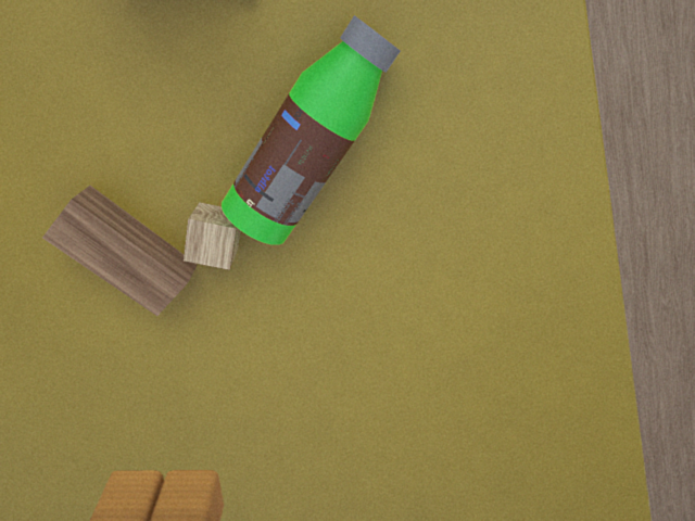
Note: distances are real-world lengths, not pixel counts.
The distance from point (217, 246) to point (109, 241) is 66 mm.
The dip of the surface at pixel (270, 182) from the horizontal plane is 15 deg.
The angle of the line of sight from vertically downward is 27 deg.
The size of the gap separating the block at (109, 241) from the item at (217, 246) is 13 mm.
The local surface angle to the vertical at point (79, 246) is 90 deg.
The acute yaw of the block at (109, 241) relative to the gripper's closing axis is 44 deg.
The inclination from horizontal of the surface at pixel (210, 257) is 0 deg.
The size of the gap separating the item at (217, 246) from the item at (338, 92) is 8 mm.
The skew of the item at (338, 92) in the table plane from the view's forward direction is 37 deg.
